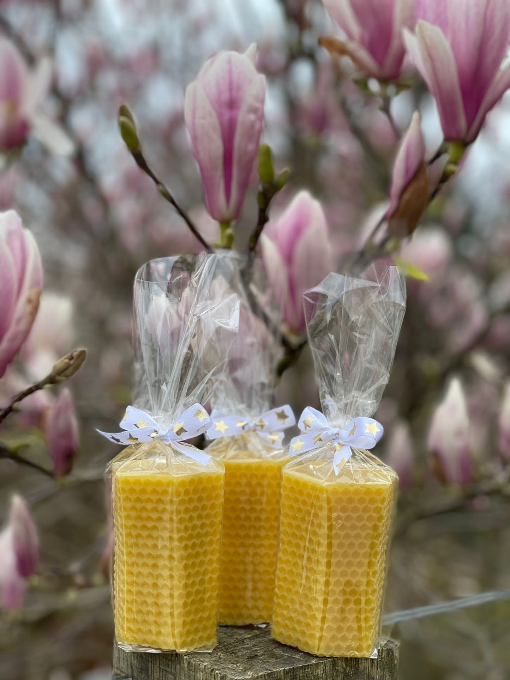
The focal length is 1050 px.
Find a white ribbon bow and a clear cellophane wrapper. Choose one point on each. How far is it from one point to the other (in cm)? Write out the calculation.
White ribbon bow: at (169, 435), depth: about 53.2 cm
Clear cellophane wrapper: at (166, 474), depth: about 52.0 cm
Gap across the image: about 1.8 cm
Depth gap = 53.2 - 52.0 = 1.2 cm
Distance = sqrt(gap across the image^2 + depth gap^2) = sqrt(1.8^2 + 1.2^2) = 2.2 cm
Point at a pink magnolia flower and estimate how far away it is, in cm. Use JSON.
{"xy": [226, 128], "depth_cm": 59.1}
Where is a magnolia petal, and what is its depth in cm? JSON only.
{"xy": [246, 142], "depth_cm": 59.5}
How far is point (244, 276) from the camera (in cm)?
62.3
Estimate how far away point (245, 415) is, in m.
0.605
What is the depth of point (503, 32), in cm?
57.0
